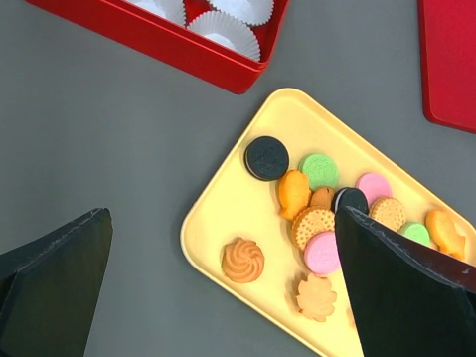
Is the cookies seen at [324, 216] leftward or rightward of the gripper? right
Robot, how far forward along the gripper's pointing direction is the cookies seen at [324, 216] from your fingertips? 0.127 metres
